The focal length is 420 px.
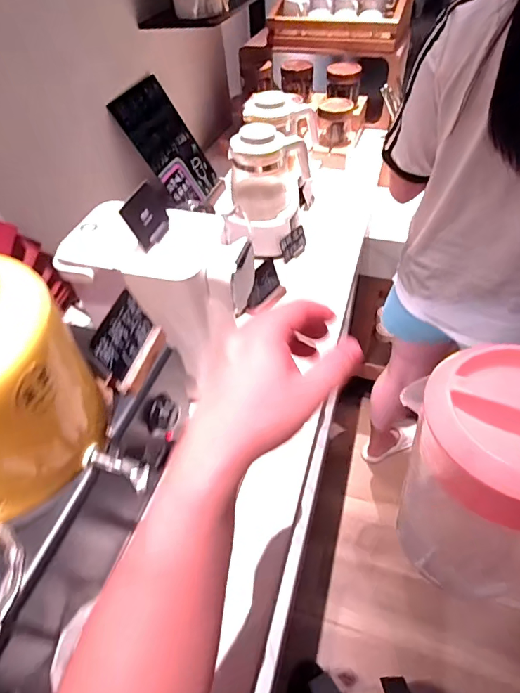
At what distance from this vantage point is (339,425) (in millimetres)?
1677

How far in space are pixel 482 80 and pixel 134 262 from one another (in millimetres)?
581

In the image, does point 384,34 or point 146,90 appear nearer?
point 146,90

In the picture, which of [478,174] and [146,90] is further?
[146,90]

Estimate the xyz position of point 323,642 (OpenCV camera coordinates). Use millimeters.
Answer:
(193, 899, 1283)

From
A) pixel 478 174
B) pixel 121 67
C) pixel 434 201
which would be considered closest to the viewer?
pixel 478 174

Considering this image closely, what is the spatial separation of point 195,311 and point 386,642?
1.290 meters

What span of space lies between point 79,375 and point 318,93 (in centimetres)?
138.3

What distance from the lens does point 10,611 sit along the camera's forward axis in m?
0.386

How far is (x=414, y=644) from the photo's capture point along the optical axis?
1.293 meters

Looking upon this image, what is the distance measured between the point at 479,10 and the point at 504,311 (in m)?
0.514

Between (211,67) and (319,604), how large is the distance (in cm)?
181.8

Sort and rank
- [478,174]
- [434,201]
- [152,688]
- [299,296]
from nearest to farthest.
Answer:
[152,688], [478,174], [434,201], [299,296]

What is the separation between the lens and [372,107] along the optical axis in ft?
4.780

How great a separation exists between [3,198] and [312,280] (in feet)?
2.028

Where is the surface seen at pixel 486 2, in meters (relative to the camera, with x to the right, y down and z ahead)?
(0.322, -0.489, 0.601)

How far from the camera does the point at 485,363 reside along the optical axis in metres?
0.315

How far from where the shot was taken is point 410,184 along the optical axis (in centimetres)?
83.6

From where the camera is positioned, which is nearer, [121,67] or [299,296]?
[299,296]

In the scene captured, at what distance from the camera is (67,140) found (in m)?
0.884

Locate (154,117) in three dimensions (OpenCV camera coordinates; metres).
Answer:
(-0.269, -0.582, 1.075)

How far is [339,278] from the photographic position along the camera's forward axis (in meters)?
0.960

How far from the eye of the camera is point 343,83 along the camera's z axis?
4.430 feet
